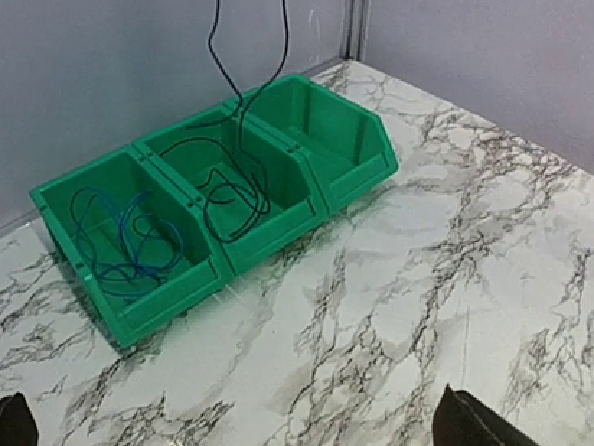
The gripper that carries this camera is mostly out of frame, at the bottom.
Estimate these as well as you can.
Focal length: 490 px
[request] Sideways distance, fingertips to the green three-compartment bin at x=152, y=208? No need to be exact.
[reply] 3 in left or so.
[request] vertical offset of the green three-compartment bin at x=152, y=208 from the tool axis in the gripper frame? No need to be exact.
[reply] Shift 6 in down.
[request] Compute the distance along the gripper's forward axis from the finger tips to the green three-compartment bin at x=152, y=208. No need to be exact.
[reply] That'd be 15 in.
